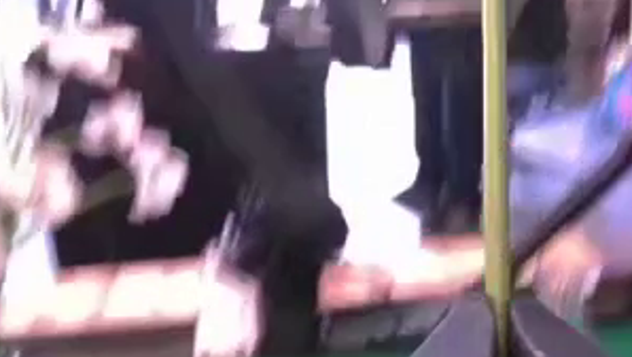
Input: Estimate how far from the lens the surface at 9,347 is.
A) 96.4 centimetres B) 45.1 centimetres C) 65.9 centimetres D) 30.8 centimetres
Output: C
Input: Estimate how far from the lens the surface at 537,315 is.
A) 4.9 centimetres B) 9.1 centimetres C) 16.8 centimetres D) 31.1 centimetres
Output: B
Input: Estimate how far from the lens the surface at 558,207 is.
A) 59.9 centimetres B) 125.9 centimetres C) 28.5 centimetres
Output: A
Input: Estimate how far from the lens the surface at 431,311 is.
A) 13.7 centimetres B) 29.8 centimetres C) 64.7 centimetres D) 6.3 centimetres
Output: C
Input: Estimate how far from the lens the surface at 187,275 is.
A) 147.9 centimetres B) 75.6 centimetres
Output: B
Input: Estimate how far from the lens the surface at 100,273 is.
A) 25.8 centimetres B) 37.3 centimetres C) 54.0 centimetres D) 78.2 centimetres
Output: D
